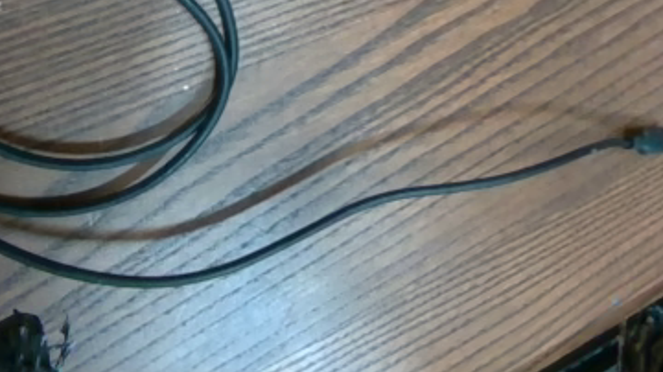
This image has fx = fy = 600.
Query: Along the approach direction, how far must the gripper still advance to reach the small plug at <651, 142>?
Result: 180 mm
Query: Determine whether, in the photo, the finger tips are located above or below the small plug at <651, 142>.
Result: below
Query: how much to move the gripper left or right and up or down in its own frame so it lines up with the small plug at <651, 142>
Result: 144 mm to the right, 53 mm down
